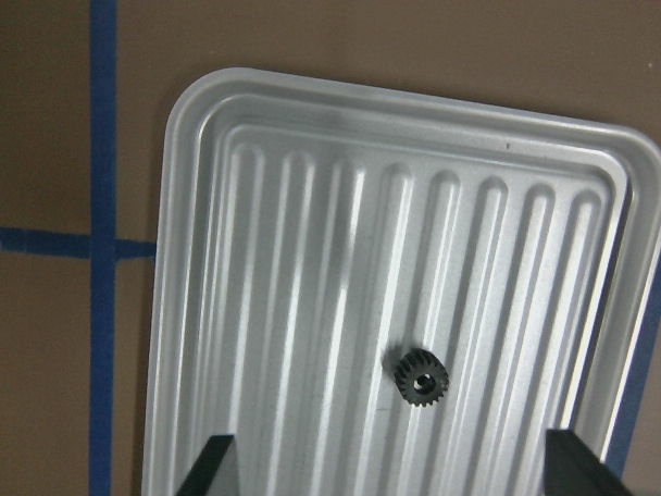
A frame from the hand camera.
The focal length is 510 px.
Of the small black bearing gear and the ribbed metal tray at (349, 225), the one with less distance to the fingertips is the small black bearing gear.
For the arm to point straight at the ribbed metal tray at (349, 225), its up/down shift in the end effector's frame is 2.6 inches up.
